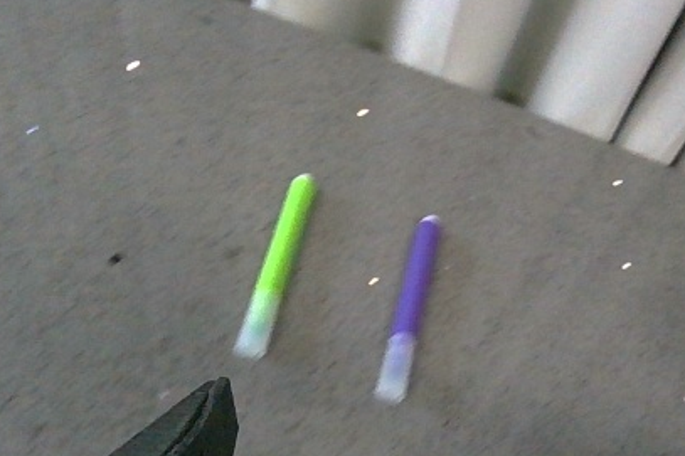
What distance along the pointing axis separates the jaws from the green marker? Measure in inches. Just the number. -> 10.2
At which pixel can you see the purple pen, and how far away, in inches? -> (411, 305), 15.7 inches
